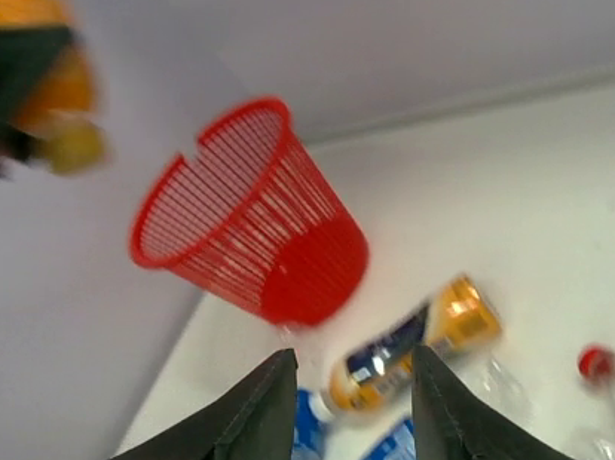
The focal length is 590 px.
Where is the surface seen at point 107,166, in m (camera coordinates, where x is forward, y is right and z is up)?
(0.933, -0.298, 0.093)

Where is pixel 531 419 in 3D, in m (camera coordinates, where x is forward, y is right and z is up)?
(0.485, 0.195, -0.166)

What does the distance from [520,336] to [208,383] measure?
0.463m

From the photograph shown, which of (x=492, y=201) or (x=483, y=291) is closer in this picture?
(x=483, y=291)

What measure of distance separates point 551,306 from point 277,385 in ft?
1.615

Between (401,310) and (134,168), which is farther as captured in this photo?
(134,168)

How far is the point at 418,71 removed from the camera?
2.915ft

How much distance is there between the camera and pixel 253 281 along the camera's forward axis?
68.2 cm

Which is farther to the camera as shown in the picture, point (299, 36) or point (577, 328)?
point (299, 36)

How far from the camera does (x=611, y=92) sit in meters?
0.667

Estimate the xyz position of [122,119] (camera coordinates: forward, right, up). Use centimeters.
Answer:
(95.3, -28.1, 16.7)

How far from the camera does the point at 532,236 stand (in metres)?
0.611

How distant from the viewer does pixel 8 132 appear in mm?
356

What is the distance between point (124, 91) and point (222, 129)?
238 millimetres

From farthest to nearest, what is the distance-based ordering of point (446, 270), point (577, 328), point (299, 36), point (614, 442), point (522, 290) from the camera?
point (299, 36), point (446, 270), point (522, 290), point (577, 328), point (614, 442)

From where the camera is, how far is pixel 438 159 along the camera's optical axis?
80.3 centimetres

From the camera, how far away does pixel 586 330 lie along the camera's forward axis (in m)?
0.503

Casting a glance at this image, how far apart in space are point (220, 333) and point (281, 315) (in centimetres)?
17.8

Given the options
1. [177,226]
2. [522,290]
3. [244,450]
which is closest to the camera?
[244,450]

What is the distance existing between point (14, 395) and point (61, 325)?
0.111 meters

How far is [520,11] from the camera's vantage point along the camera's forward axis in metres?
0.723

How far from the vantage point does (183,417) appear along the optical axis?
822 mm
